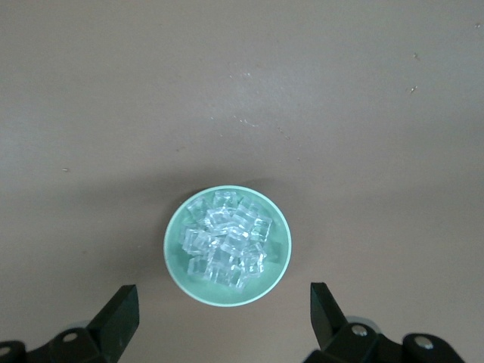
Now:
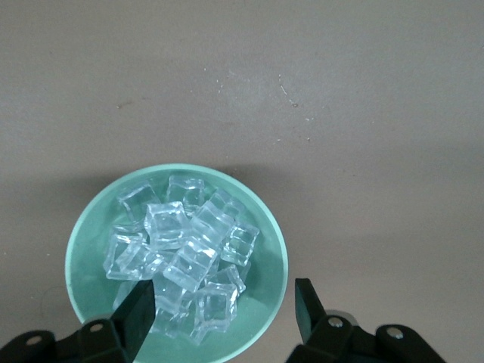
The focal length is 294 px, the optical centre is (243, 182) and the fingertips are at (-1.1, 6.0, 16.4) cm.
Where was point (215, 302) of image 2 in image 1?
[251, 263]
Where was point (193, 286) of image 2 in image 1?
[238, 254]
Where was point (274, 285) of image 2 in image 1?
[283, 252]
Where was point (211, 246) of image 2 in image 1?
[245, 231]
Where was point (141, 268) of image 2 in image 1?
[207, 246]
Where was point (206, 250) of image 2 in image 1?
[243, 233]
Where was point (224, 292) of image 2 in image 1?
[255, 257]
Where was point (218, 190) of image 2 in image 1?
[245, 197]
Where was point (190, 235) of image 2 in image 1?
[232, 226]
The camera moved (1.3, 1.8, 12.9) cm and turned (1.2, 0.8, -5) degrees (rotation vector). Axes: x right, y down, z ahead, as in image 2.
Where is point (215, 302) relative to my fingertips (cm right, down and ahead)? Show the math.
In image 1: (251, 263)
Lens distortion: small
Without the rotation = (251, 263) rotated by (-1.2, -0.8, 5) degrees = (240, 270)
Shift in y = 270 - 302 = -32 px
Pixels from centre = 270 - 182 = 88 px
Depth = (focal length * move down - pixels from centre * move ahead) / shift = (294 * 1.8 - 88 * 12.9) / (-32) = (529.2 - 1135.2) / (-32) = -606 / (-32) = 18.9 cm
Right of the camera = (x - centre x) * depth / focal length = (215 - 243) * 18.9 / 294 = -1.8 cm
Down from the camera = (y - centre y) * depth / focal length = (302 - 182) * 18.9 / 294 = 7.7 cm
Offset = (right, down, depth) - fingertips = (-1.8, 7.7, 18.9) - (-1.1, 6.0, 16.4) = (-0.7, 1.7, 2.5) cm
Would closing now pinch that exact spot? no
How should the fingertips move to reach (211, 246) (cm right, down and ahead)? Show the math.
In image 1: (245, 231)
Lens distortion: small
Without the rotation = (245, 231) rotated by (-1.2, -0.8, 5) degrees = (236, 237)
Shift in x = 236 - 211 = 25 px
Pixels from centre = 236 - 243 = -7 px
Depth = (focal length * move right - pixels from centre * move ahead) / shift = (294 * 1.3 - (-7) * 12.9) / 25 = (382.2 - (-90.3)) / 25 = 472.5 / 25 = 18.9 cm
Right of the camera = (x - centre x) * depth / focal length = (211 - 243) * 18.9 / 294 = -2.1 cm
Down from the camera = (y - centre y) * depth / focal length = (246 - 182) * 18.9 / 294 = 4.1 cm
Offset = (right, down, depth) - fingertips = (-2.1, 4.1, 18.9) - (-1.1, 6.0, 16.4) = (-1.0, -1.9, 2.5) cm
Would closing now pinch that exact spot? no
